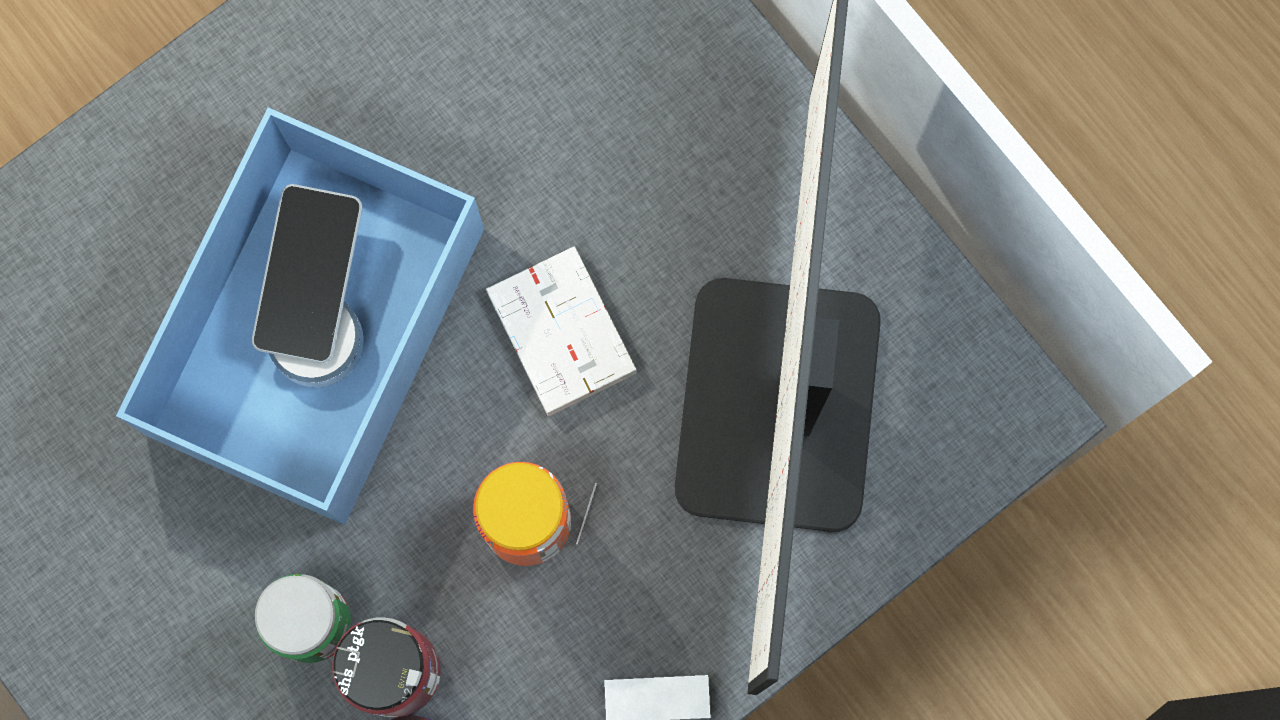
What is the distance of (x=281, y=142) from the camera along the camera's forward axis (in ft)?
6.876

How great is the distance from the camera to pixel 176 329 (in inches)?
79.70

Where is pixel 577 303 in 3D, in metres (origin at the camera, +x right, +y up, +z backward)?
(-0.057, 0.051, -2.091)

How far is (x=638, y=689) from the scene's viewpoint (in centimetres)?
203.5

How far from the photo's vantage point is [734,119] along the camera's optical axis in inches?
84.44

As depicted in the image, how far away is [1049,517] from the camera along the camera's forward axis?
275.0cm

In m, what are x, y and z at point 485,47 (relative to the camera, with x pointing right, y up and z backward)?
(-0.145, 0.292, -2.158)

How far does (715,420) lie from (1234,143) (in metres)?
1.045

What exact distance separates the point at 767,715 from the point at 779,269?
77.5 cm

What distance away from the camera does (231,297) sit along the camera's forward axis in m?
2.114

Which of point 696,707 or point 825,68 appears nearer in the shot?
point 825,68

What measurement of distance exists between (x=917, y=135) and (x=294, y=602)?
0.694 meters

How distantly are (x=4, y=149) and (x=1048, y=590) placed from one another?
1.376 m

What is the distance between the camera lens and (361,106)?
7.048 feet

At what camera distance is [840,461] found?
2.079 metres

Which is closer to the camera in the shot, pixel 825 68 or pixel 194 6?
pixel 825 68

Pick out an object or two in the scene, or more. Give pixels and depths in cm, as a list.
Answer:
- monitor [750, 386]: 209.1 cm
- block [658, 698]: 203.3 cm
